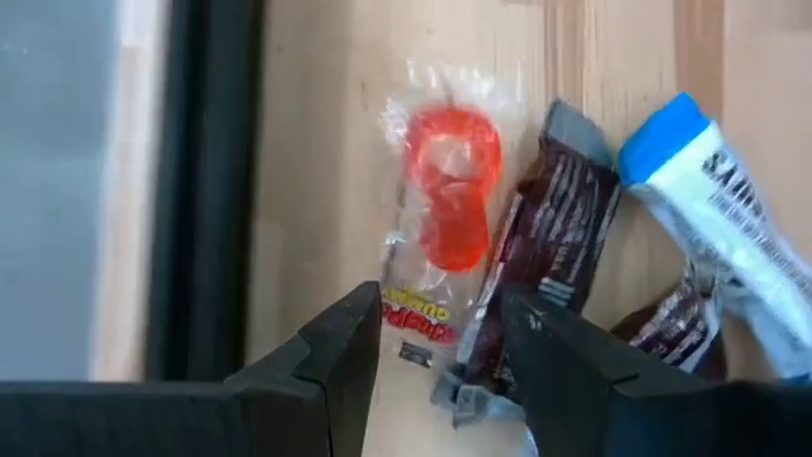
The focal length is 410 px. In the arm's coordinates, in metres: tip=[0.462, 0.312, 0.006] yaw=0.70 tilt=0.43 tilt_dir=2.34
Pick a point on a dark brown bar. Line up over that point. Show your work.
Dark brown bar: at (546, 241)
Going straight down, the gripper lands at: (445, 301)
Offset right in the picture ≈ 0.026 m
Offset up in the picture ≈ 0.016 m
Picture right, in the arm's axes = (cos(yaw), sin(yaw)) = (cos(0.70), sin(0.70)) = (0.765, 0.644)
Picture up, in the arm's axes = (-sin(yaw), cos(yaw)) = (-0.644, 0.765)
Move = offset right × picture right + offset up × picture up = 0.026 × (0.765, 0.644) + 0.016 × (-0.644, 0.765) = (0.010, 0.029) m
Goal = tip + move = (0.462, 0.312) + (0.010, 0.029) = (0.472, 0.341) m
Length of the move = √(0.010² + 0.029²) = 0.031 m
Lined up to begin with (within 0.02 m)? 0.031 ≥ 0.02, so no
